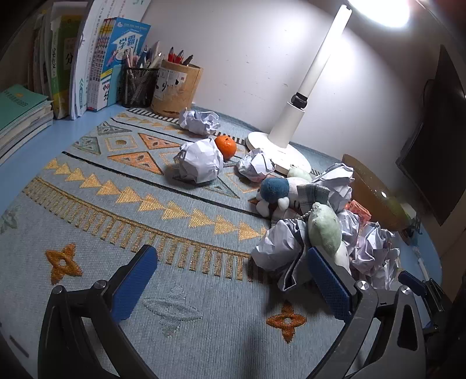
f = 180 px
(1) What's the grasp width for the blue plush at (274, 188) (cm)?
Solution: 3.4
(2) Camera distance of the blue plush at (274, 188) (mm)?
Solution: 203
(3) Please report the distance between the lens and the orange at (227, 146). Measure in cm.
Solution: 27.0
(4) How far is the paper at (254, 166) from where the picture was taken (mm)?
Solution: 244
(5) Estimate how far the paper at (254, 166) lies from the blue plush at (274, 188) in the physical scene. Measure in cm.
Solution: 5.4
